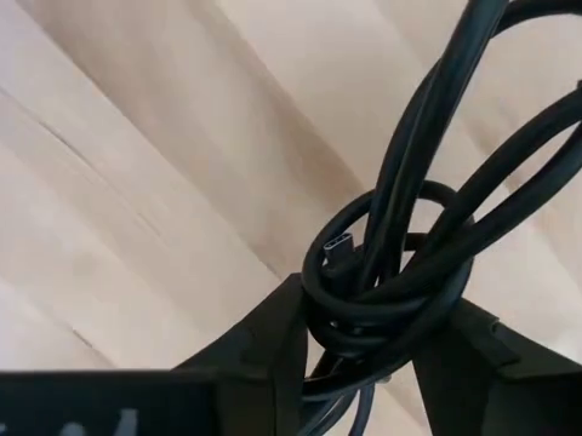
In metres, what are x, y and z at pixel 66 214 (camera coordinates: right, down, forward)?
(-0.095, -0.001, 0.173)

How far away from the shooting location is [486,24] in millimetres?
72

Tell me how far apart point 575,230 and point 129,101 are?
0.180 metres

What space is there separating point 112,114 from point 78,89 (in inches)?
0.59

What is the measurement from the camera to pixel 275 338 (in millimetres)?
67

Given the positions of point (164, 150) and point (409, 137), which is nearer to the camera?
point (409, 137)

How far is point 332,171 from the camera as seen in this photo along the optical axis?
0.151 m

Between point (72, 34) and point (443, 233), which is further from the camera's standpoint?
point (72, 34)

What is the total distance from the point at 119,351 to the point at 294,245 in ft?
0.338

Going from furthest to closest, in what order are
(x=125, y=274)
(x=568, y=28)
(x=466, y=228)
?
(x=125, y=274) > (x=568, y=28) > (x=466, y=228)

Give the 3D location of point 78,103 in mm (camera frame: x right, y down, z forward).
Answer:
(-81, -44, 156)

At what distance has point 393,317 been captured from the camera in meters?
0.085

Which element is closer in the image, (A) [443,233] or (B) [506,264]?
(A) [443,233]

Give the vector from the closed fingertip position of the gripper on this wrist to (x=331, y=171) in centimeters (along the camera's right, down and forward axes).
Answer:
(-0.4, -3.7, 4.3)

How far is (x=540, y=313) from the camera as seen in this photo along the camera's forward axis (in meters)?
0.157

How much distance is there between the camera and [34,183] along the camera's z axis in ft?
0.558

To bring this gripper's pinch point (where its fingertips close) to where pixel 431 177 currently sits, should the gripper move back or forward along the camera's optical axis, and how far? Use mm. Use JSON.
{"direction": "forward", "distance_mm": 38}

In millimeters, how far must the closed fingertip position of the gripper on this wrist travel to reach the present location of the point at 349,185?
54

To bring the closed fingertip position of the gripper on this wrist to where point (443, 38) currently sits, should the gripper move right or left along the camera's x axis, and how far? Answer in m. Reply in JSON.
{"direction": "right", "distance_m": 0.033}

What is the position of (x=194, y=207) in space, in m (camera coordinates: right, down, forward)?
(-0.039, -0.004, 0.164)

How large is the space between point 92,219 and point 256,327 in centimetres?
12.8

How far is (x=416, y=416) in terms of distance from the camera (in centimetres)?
18.3

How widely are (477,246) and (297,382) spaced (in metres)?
0.047

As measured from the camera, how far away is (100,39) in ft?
0.483

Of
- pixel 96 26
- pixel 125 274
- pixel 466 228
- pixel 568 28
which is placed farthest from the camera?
pixel 125 274

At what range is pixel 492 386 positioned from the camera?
59 mm

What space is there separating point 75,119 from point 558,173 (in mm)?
163
